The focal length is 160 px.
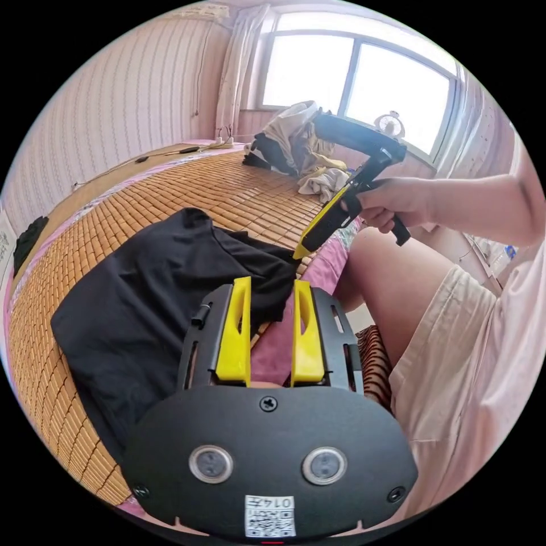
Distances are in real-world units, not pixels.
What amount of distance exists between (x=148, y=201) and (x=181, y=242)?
0.315 m

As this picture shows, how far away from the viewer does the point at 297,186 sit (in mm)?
502

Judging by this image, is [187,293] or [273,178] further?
[273,178]

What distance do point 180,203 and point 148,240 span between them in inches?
8.08

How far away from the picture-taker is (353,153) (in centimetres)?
109.5

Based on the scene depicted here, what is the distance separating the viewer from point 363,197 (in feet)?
0.509

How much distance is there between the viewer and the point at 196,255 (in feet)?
0.772

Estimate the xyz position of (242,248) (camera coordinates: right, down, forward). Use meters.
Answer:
(-0.053, -0.048, 0.251)

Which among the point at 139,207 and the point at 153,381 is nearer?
the point at 153,381

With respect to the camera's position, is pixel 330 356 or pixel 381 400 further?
pixel 381 400

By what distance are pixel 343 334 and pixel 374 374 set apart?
176 mm

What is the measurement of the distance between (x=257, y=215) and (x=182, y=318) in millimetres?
275

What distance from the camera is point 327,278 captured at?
0.291 metres

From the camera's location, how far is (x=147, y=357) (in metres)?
0.141

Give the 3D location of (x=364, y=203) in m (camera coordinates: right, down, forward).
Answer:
(0.104, -0.087, 0.158)

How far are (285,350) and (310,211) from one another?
1.131ft

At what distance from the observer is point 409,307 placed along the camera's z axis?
0.178m

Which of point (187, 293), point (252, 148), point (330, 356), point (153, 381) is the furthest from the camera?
point (252, 148)

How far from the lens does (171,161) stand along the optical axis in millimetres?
672

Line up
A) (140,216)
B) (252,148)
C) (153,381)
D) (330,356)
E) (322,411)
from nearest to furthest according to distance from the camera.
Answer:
(322,411) → (330,356) → (153,381) → (140,216) → (252,148)

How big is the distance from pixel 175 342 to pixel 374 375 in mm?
265

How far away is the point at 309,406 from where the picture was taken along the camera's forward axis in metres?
0.044

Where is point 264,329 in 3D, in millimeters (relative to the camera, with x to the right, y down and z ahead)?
(-13, 64, 197)
